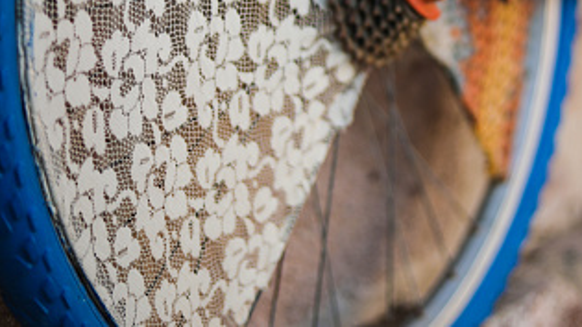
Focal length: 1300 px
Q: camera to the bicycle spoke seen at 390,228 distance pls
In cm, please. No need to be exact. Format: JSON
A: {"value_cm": 109}
